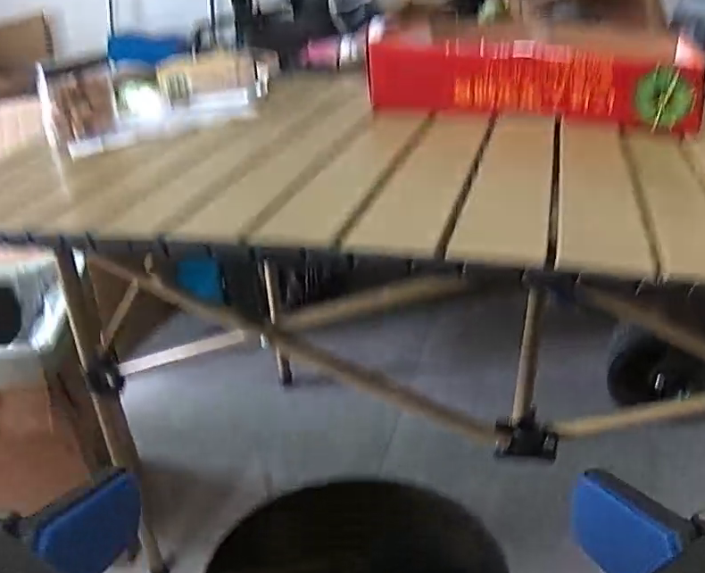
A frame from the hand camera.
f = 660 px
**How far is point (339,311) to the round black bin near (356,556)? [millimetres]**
227 mm.

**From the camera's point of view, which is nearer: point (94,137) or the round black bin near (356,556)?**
The round black bin near (356,556).

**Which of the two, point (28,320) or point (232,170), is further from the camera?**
Point (28,320).

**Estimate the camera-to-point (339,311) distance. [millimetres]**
494 mm.

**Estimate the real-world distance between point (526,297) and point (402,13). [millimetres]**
608 mm.

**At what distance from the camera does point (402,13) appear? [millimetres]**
1136 mm.

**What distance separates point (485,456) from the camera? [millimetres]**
918 mm.

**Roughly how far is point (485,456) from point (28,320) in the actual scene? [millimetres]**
663 mm.

